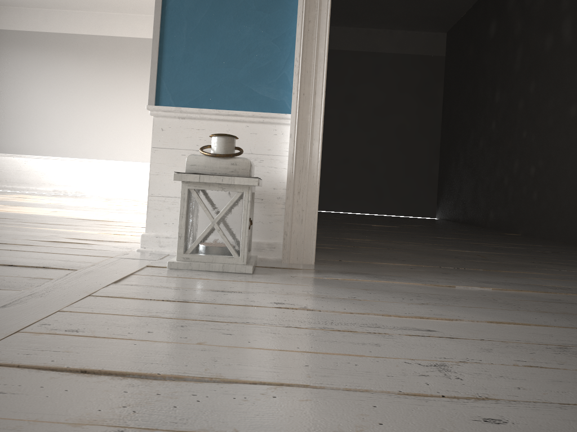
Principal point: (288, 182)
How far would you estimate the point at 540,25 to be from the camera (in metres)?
4.86

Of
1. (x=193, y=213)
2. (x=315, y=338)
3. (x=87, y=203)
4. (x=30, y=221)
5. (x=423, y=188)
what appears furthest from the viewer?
(x=423, y=188)

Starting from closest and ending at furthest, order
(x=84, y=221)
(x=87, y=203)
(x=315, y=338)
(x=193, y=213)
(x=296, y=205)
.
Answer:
1. (x=315, y=338)
2. (x=193, y=213)
3. (x=296, y=205)
4. (x=84, y=221)
5. (x=87, y=203)

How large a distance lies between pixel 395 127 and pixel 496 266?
19.4ft

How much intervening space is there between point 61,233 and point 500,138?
4783 millimetres

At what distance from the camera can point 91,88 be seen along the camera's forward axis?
8.09 meters

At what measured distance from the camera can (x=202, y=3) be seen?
2.04 meters

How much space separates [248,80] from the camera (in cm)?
203

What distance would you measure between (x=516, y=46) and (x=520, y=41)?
8cm

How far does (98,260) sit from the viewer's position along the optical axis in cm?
176

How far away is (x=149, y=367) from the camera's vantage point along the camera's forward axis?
2.52 ft

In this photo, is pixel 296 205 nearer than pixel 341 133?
Yes

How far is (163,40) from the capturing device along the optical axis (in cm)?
204

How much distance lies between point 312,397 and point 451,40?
7.90 m

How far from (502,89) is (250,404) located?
573cm

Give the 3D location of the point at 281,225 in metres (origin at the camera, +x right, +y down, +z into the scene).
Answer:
(-0.03, 0.18, 2.01)

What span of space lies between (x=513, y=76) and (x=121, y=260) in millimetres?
4934

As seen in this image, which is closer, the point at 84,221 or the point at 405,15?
the point at 84,221

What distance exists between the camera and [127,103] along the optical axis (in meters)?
8.08

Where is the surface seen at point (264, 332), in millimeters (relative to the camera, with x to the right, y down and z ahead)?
(-48, 304, 1007)

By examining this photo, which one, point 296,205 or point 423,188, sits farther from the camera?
point 423,188

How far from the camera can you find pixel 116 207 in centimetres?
525

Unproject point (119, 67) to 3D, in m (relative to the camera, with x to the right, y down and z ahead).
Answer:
(-2.74, -1.87, 8.09)
